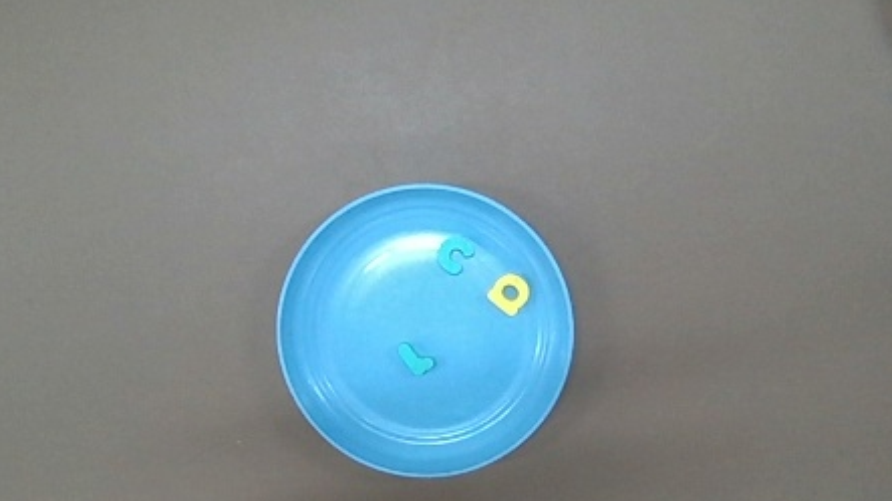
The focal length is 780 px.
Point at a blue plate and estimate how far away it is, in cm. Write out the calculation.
Pixel: (423, 304)
Edge pixels: (278, 330), (572, 330)
Size in the image = 572 - 278 = 294 px
Physical size: about 19.6 cm
Depth = focal length * physical size / size in the image = 780 * 19.6 / 294 = 52.0 cm
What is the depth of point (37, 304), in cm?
54.3
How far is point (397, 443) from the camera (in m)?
0.54
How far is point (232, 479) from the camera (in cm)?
56.1
